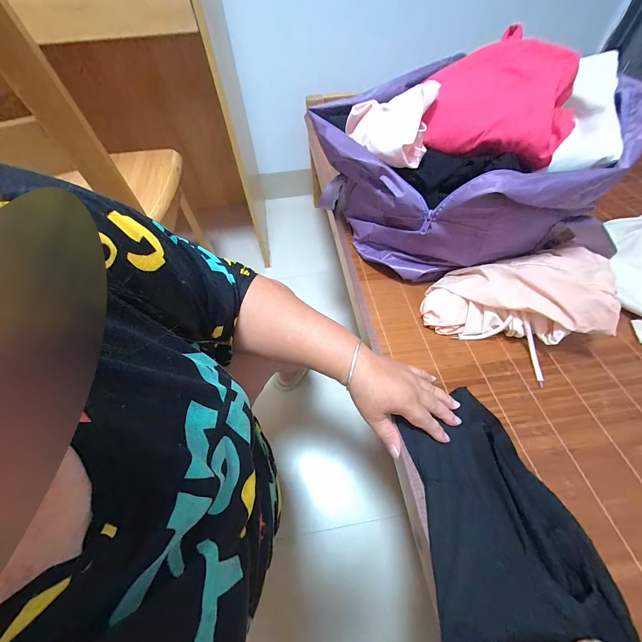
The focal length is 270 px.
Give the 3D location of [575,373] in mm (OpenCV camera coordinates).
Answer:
(381, 79, 404)

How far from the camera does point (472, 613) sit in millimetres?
240

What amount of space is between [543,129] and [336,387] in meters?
0.670

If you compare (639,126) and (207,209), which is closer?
(639,126)

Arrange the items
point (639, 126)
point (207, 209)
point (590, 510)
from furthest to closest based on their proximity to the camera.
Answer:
point (207, 209) > point (639, 126) > point (590, 510)

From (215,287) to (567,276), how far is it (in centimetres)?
47.1

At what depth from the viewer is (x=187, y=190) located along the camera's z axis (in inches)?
59.32

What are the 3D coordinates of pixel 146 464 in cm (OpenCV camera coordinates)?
(-10.8, 8.9, 16.7)

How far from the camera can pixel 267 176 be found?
157.5 centimetres

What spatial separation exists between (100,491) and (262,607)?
24.82 inches

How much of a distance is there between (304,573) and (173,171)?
1.061 meters

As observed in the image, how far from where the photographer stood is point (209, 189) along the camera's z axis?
1507 millimetres

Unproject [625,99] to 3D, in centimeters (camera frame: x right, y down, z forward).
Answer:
(40.8, -29.7, 36.2)

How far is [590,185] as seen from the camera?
1.128ft

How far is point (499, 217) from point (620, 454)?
33.9 centimetres

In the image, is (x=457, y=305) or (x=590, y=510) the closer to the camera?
(x=590, y=510)

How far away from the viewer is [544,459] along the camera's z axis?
33.2 centimetres

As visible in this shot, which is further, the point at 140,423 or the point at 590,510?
the point at 590,510

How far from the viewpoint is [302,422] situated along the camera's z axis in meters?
0.776

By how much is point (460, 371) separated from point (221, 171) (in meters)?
1.535

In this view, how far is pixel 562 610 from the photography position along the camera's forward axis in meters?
0.224

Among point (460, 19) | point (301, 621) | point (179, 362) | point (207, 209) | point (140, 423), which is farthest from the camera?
point (207, 209)

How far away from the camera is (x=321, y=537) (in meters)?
0.617
